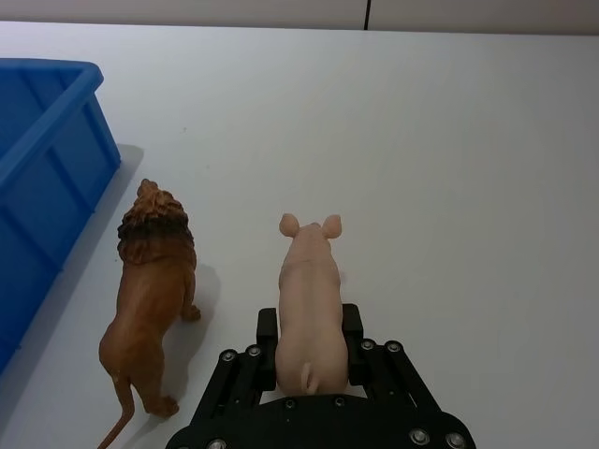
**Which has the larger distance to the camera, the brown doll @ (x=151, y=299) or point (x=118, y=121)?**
Point (x=118, y=121).

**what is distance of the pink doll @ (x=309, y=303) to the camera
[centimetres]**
15.5 cm.

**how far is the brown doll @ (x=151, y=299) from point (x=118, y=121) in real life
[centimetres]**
22.9 cm.

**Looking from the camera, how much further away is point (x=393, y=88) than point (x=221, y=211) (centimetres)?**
10.2 cm.

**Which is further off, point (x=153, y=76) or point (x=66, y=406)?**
Point (x=153, y=76).

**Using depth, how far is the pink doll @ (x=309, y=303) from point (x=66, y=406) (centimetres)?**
12.4 cm.

